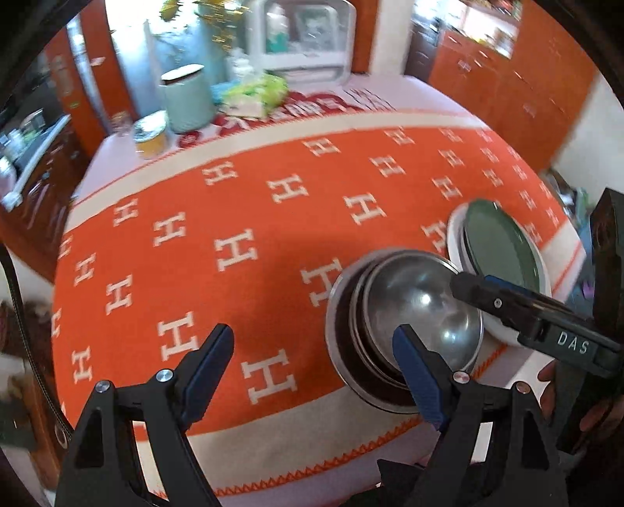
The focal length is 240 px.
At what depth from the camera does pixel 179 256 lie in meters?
0.27

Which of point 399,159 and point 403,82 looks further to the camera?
point 403,82

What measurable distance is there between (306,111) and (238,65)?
0.23 metres

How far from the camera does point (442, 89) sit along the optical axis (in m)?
1.54

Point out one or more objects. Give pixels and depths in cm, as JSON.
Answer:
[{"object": "small yellow jar", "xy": [150, 134], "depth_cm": 33.7}, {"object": "pale green cylindrical canister", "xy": [187, 97], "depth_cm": 33.3}, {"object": "crumpled green-and-white packet", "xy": [257, 93], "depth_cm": 38.0}]

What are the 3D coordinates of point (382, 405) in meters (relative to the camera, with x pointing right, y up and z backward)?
(0.057, -0.111, -0.162)

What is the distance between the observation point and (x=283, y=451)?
0.588 feet

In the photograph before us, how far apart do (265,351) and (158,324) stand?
0.13 meters

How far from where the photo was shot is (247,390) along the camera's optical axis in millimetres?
207

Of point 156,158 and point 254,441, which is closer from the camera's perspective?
point 254,441

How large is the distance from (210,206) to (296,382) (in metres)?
0.25

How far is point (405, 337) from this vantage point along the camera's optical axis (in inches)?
4.29

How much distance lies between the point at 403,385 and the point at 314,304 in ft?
0.41

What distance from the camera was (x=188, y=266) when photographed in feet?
0.87

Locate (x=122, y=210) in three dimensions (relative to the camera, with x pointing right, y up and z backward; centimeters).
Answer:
(-31.3, 9.0, -30.3)

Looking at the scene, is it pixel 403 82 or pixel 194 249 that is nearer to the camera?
pixel 194 249

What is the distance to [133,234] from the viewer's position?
283 mm

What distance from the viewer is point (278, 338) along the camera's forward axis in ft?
0.77
